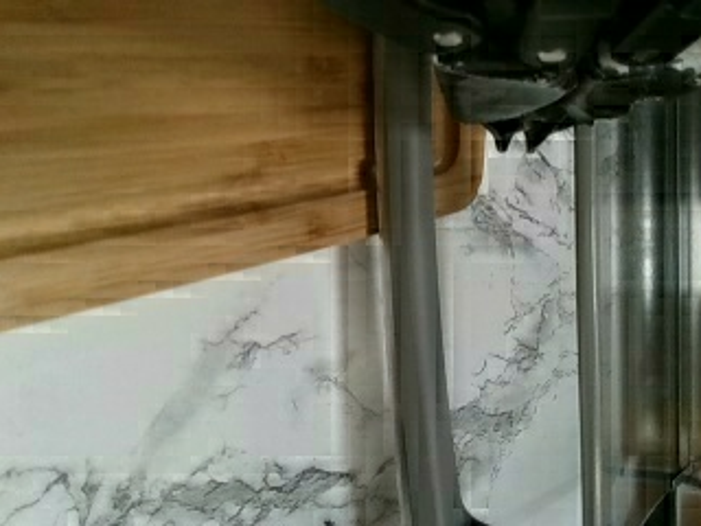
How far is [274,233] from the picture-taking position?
0.604 ft

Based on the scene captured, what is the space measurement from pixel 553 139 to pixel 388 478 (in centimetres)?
16.8

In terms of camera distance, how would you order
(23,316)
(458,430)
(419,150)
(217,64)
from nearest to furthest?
(23,316)
(217,64)
(419,150)
(458,430)

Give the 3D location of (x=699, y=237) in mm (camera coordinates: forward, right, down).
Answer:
(312, 167, -12)

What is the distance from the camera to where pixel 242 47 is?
176 millimetres

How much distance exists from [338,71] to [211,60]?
0.041 m

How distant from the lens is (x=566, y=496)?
1.056 ft

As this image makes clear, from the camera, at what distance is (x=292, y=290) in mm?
213

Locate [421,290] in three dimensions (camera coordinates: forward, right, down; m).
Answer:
(0.197, 0.021, 0.008)

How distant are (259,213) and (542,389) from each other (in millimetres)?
182

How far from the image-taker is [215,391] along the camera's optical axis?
19.7 centimetres

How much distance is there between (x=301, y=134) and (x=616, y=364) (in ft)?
0.754

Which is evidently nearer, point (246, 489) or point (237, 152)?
point (237, 152)

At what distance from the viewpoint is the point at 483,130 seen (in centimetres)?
23.8

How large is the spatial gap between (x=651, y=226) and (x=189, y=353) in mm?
236

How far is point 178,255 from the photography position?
167 millimetres

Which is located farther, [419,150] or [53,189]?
[419,150]

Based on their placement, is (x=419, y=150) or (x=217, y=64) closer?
(x=217, y=64)

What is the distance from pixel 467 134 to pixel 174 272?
4.61 inches

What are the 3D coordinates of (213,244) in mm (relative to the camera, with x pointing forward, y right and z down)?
(173, -34, -5)

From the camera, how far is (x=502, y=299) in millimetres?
284

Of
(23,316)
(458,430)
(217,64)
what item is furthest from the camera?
(458,430)

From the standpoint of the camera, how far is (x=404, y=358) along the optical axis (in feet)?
0.654
